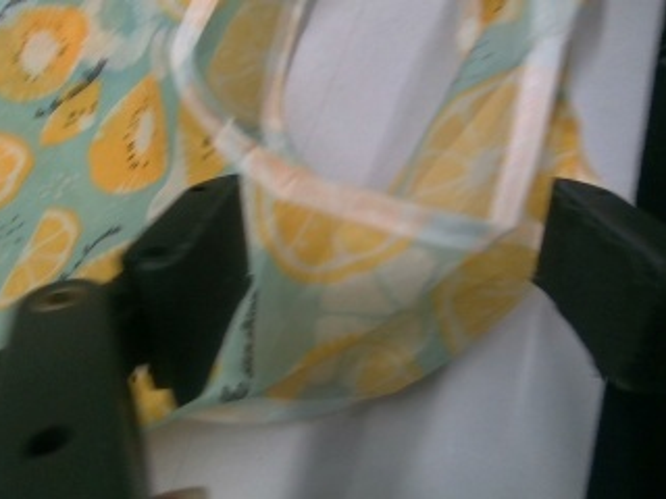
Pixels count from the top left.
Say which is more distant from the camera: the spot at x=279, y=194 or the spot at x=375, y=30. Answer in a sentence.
That would be the spot at x=375, y=30.
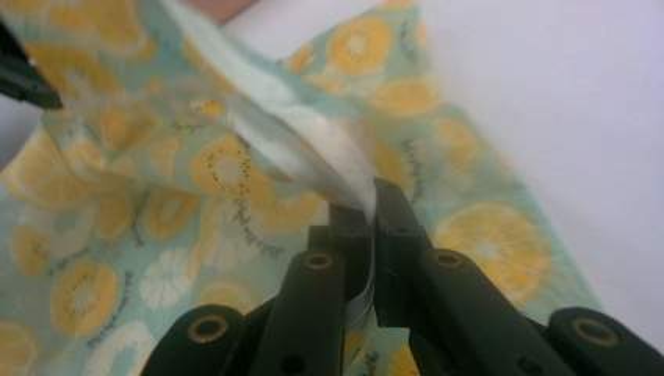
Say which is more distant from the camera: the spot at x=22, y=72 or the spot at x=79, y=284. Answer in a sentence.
That would be the spot at x=22, y=72.
